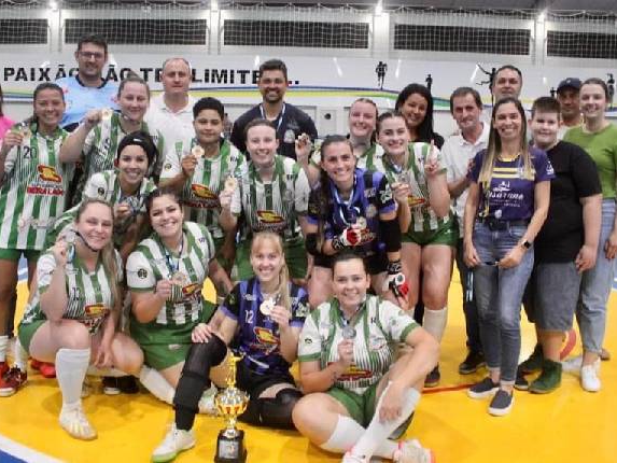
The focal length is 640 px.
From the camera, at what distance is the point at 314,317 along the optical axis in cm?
353

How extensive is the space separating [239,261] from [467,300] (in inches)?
68.5

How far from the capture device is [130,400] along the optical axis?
13.9 feet

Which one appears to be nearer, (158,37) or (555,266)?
(555,266)

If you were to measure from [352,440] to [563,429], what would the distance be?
1418mm

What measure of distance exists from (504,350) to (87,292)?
2.67 meters

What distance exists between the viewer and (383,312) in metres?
3.50

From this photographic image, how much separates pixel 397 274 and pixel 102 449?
6.66 ft

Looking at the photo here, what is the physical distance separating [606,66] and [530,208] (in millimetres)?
19154

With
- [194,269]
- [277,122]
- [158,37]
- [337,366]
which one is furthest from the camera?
[158,37]

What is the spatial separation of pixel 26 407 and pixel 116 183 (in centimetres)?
154

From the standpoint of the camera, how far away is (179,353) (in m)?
4.07

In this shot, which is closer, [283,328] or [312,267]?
[283,328]

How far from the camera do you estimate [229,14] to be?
66.2 feet

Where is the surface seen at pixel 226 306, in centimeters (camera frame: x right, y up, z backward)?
(-50, -45, -385)

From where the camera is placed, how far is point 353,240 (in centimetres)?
390

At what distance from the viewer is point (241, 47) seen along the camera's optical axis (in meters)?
20.2

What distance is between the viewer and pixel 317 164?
13.8 feet

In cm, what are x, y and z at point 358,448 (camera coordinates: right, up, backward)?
(25, -109, -321)

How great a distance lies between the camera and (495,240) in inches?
164

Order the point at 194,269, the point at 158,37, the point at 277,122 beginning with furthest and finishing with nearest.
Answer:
the point at 158,37 > the point at 277,122 > the point at 194,269

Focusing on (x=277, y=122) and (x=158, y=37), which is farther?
(x=158, y=37)

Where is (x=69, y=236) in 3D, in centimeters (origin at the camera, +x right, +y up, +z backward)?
(-147, -3, -388)
